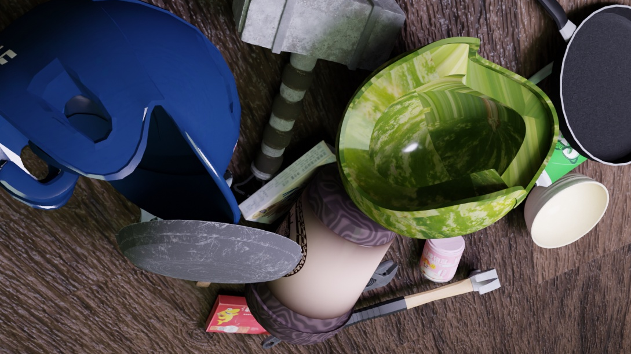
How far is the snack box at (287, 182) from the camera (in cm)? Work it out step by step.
Edge pixels: (246, 220), (333, 152)
Real size parallel to the image plane: about 15.5 cm
Size in the image = sqrt((333 - 246)^2 + (220 - 152)^2) = 110 px
Focal length: about 530 px
Distance from the camera = focal length * real size / size in the image = 530 * 15.5 / 110 = 74.7 cm
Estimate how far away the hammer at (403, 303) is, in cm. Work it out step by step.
Edge pixels: (352, 313), (498, 278)
Real size parallel to the image plane: about 27.7 cm
Size in the image = sqrt((498 - 352)^2 + (313 - 278)^2) = 150 px
Distance from the camera = focal length * real size / size in the image = 530 * 27.7 / 150 = 97.9 cm
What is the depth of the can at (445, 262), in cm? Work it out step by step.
Edge pixels: (441, 238), (441, 283)
Real size parallel to the image plane: about 7.9 cm
Size in the image = 283 - 238 = 45 px
Distance from the camera = focal length * real size / size in the image = 530 * 7.9 / 45 = 93.0 cm
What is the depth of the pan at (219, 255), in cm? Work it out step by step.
Edge pixels: (116, 242), (301, 258)
Real size parallel to the image plane: about 23.7 cm
Size in the image = sqrt((301 - 116)^2 + (258 - 242)^2) = 186 px
Distance from the camera = focal length * real size / size in the image = 530 * 23.7 / 186 = 67.5 cm
